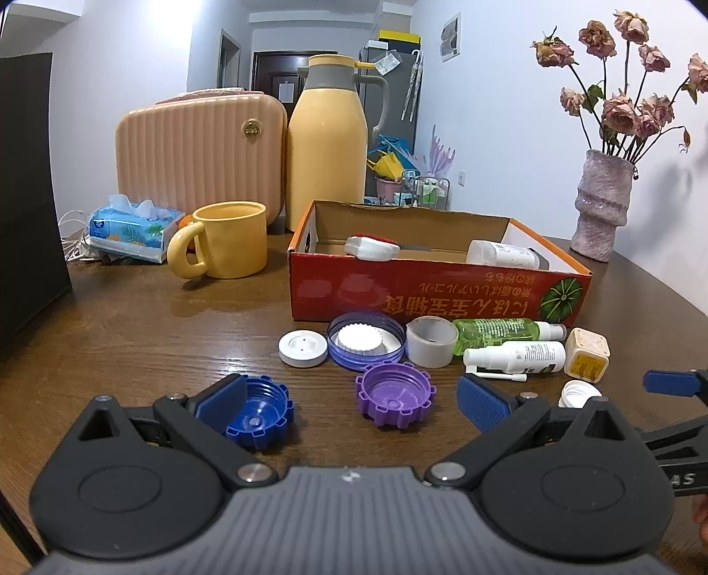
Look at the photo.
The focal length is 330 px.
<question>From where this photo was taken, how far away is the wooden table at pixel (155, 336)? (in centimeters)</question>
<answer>Around 27.1 centimeters.</answer>
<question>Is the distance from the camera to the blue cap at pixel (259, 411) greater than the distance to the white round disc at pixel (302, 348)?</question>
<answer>No.</answer>
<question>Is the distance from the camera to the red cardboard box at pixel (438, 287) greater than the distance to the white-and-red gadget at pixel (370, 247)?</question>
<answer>Yes.</answer>
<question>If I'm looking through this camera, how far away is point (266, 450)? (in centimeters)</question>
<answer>Around 18.4 centimeters.</answer>
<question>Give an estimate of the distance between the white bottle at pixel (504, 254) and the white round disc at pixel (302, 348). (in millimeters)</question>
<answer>Around 245 millimeters.</answer>
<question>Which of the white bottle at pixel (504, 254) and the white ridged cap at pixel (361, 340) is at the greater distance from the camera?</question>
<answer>The white bottle.</answer>
